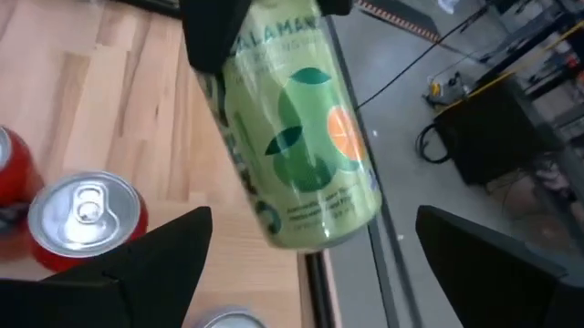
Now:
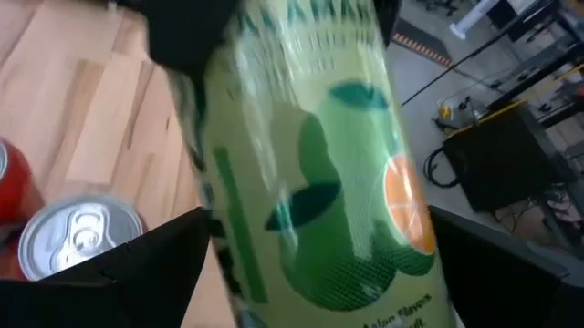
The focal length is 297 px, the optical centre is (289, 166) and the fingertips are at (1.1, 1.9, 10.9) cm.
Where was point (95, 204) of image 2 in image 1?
[95, 180]
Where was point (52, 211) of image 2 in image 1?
[56, 187]
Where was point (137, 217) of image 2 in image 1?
[134, 192]
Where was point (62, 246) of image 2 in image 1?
[67, 217]
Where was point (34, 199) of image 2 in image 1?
[35, 182]
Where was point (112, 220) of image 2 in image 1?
[111, 195]
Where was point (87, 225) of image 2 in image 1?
[89, 199]
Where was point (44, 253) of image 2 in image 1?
[52, 223]
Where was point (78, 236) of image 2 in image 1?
[82, 208]
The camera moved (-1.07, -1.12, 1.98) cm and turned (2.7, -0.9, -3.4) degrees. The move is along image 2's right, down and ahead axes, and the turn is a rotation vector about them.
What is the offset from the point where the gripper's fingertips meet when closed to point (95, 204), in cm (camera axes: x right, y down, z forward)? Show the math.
In image 1: (95, 180)
Lens distortion: small
Without the rotation = (95, 180) rotated by (-2.7, 0.9, 3.4) degrees = (100, 183)
Shift in y = 183 - 204 = -21 px
Pixels from centre = 183 - 166 = 17 px
Depth = (focal length * move down - pixels from centre * move ahead) / shift = (297 * (-1.12) - 17 * 1.98) / (-21) = (-332.64 - 33.66) / (-21) = -366.3 / (-21) = 17.4 cm
Right of the camera ≈ -11.5 cm
Down from the camera ≈ 2.3 cm
From the fingertips = (right, down, depth) - fingertips = (-11.5, 2.3, 17.4) - (1.1, 1.9, 10.9) = (-12.6, 0.4, 6.5) cm
Between the fingers? no
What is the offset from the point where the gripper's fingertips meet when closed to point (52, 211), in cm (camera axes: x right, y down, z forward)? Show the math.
In image 1: (56, 187)
Lens distortion: small
Without the rotation = (56, 187) rotated by (-2.7, 0.9, 3.4) degrees = (61, 187)
Shift in y = 187 - 211 = -24 px
Pixels from centre = 187 - 166 = 21 px
Depth = (focal length * move down - pixels from centre * move ahead) / shift = (297 * (-1.12) - 21 * 1.98) / (-24) = (-332.64 - 41.58) / (-24) = -374.22 / (-24) = 15.6 cm
Right of the camera ≈ -12.6 cm
Down from the camera ≈ 2.4 cm
From the fingertips = (right, down, depth) - fingertips = (-12.6, 2.4, 15.6) - (1.1, 1.9, 10.9) = (-13.7, 0.5, 4.7) cm
Between the fingers? no
